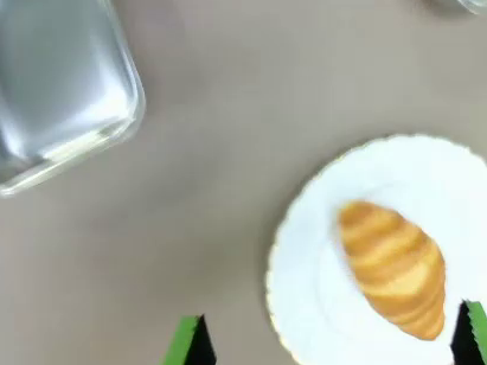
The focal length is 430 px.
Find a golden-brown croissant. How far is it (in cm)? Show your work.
Pixel: (393, 267)
Edges: (364, 297), (427, 233)
Size in pixels = √((427 − 364)² + (297 − 233)²) = 90 px
True size ≈ 6.8 cm
Depth = focal length × true size / size in pixels = 430 × 6.8 / 90 = 32.5 cm
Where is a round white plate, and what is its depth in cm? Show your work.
Pixel: (311, 306)
Edges: (295, 361), (485, 162)
Size in pixels = √((485 − 295)² + (361 − 162)²) = 275 px
True size ≈ 22.3 cm
Depth = focal length × true size / size in pixels = 430 × 22.3 / 275 = 34.9 cm
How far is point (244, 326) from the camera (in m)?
0.330
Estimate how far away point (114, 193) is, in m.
0.288
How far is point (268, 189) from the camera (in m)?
0.311
